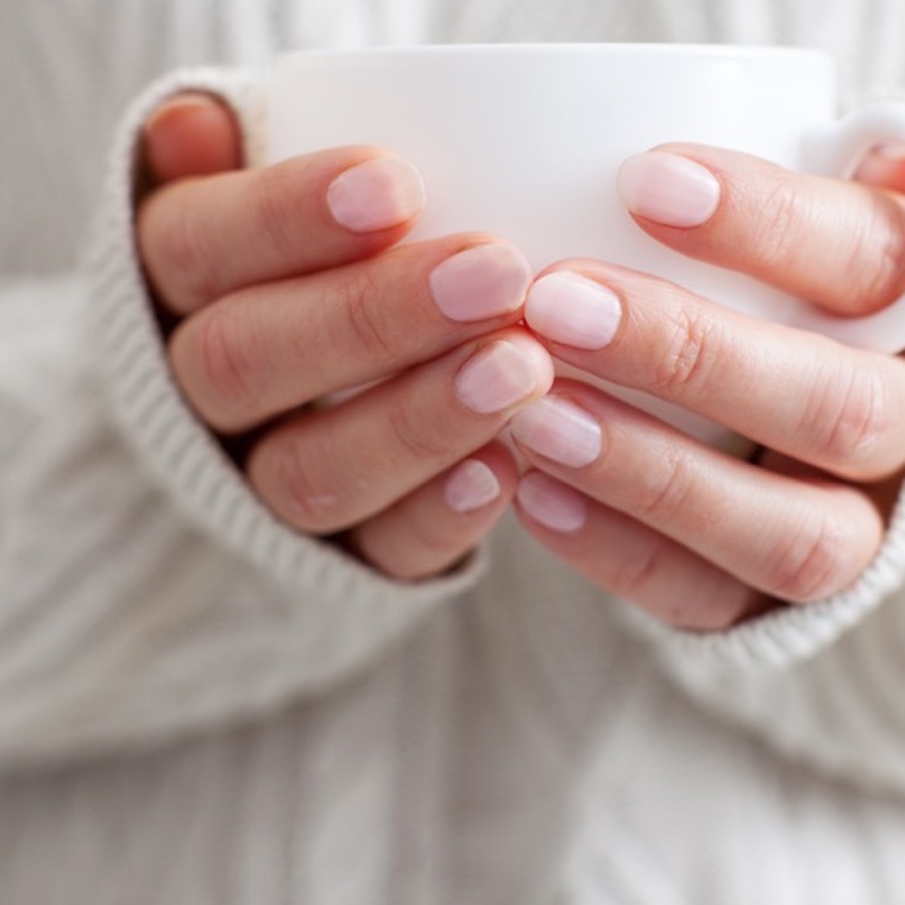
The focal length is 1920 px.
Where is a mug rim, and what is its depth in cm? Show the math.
Location: (551, 52)
Endpoints: (275, 60), (823, 52)
Size in pixels = sqrt((823 - 275)**2 + (60 - 52)**2) = 548 px
Physical size ~ 7.9 cm
Depth = focal length * physical size / size in pixels = 1920 * 7.9 / 548 = 27.7 cm
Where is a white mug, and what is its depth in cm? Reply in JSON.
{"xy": [610, 114], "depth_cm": 27.8}
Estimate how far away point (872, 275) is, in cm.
30.2
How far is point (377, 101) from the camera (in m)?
0.283
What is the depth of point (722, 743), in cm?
41.9
